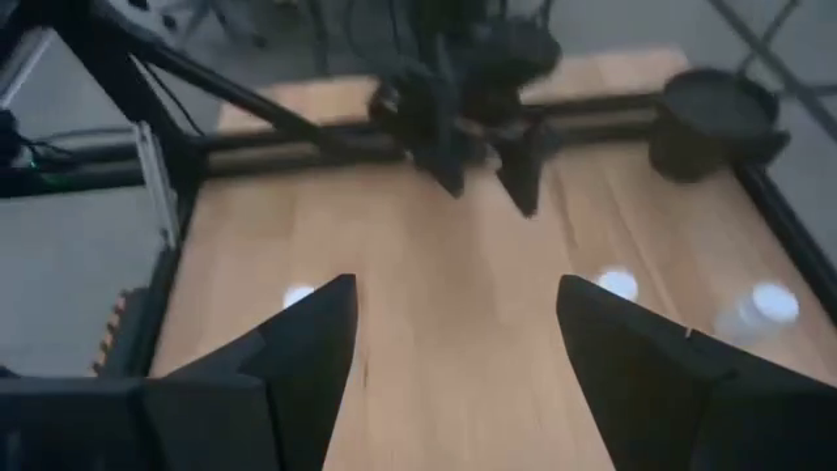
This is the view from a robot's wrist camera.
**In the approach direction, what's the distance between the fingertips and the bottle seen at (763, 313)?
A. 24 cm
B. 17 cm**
A

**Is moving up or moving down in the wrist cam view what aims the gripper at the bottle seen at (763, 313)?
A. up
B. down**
B

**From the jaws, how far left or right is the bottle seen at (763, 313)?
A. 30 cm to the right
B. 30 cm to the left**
A

